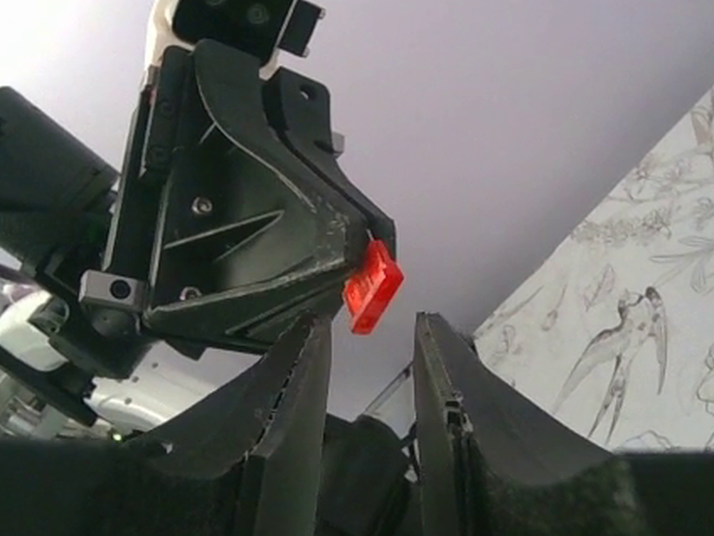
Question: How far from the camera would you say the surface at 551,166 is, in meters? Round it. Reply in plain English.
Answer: Measured from the camera, the surface at 551,166 is 0.70 m away.

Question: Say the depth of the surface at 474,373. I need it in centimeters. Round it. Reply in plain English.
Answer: The z-distance from the camera to the surface at 474,373 is 10 cm.

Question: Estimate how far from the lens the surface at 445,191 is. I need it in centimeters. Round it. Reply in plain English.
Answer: Looking through the camera, the surface at 445,191 is about 72 cm away.

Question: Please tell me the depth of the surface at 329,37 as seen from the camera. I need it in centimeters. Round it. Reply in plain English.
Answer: The distance between the lens and the surface at 329,37 is 66 cm.

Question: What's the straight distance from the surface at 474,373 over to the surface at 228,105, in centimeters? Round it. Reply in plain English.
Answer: The actual distance between the surface at 474,373 and the surface at 228,105 is close to 14 cm.

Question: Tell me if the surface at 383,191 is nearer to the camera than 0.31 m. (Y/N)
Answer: N

